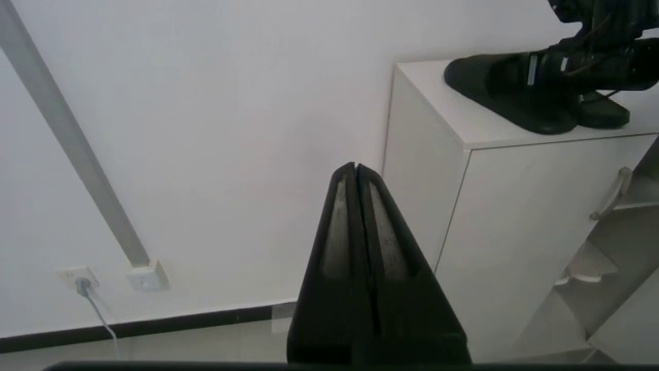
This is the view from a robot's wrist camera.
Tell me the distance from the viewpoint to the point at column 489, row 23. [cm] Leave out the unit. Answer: 49.7
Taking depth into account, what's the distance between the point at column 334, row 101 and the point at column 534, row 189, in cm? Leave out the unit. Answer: 30.5
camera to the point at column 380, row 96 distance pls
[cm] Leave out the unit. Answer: 53.2
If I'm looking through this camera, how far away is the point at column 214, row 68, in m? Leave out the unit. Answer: 0.473
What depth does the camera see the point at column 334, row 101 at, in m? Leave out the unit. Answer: 0.528
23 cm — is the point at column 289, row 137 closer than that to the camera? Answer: Nope.
